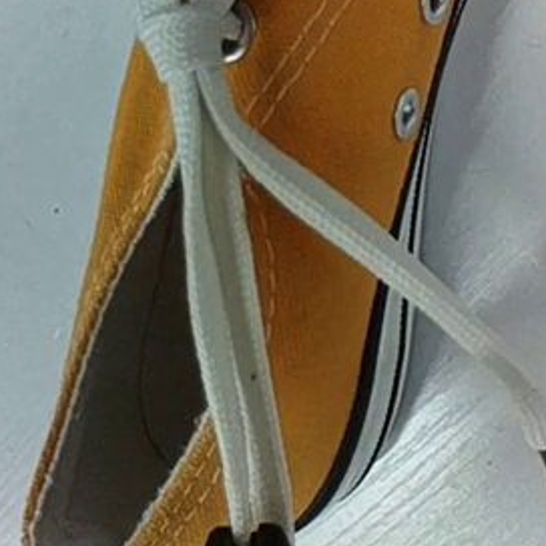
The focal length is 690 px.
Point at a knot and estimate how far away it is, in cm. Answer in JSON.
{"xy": [181, 37], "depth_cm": 9.3}
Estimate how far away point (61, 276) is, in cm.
20.2
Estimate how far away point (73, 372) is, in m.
0.122
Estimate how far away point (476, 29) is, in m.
0.145
